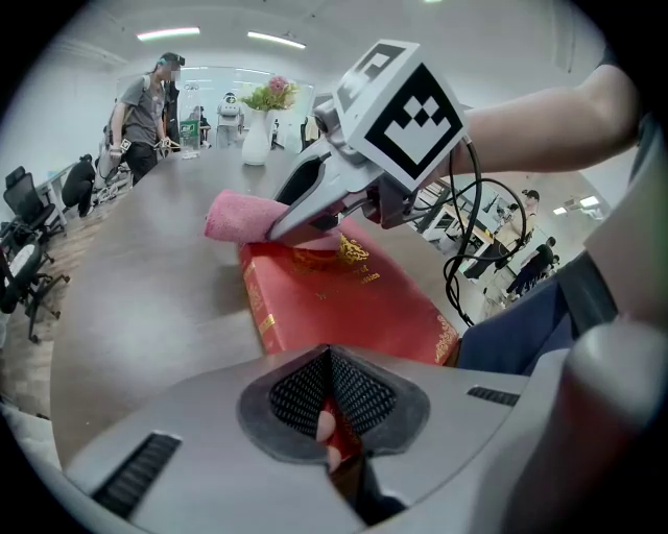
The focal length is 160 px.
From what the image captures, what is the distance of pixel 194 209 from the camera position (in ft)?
0.789

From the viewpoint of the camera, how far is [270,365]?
7.6 cm

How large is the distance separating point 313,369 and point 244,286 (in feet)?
0.420

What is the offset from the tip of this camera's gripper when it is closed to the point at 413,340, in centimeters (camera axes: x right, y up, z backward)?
(7.0, -1.5, -1.8)

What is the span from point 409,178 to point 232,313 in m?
0.192

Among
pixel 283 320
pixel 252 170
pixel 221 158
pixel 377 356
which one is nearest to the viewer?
pixel 377 356

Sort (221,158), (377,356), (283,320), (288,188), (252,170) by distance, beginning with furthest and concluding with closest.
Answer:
(221,158), (252,170), (288,188), (283,320), (377,356)

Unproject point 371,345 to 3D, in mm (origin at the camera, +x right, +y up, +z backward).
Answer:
(33, -64, -118)

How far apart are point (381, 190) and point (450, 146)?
5.4cm

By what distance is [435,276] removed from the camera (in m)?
0.317

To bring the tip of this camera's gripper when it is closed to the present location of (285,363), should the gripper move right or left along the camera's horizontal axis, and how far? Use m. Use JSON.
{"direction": "left", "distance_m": 0.033}

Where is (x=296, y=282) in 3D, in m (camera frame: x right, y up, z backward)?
(-0.031, -0.015, -0.143)

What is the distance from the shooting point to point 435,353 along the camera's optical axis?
0.396ft

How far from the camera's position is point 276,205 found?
0.149 m

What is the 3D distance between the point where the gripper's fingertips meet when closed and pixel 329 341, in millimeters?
9

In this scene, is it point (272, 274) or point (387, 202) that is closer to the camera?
point (387, 202)

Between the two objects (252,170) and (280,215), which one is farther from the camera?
(252,170)

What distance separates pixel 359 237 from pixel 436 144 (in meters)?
0.163

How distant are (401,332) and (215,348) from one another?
0.171m

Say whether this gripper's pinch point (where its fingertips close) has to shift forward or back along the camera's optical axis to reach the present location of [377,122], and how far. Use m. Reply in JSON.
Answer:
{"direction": "back", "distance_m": 0.052}

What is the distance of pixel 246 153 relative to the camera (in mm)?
466

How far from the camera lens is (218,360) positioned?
109mm

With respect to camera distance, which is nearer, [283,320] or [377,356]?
[377,356]

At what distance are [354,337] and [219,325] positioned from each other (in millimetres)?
127

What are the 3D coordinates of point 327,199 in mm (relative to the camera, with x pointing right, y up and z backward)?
(-2, 51, -114)

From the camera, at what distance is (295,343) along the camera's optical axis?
0.339 feet

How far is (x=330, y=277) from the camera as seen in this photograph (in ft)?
0.521
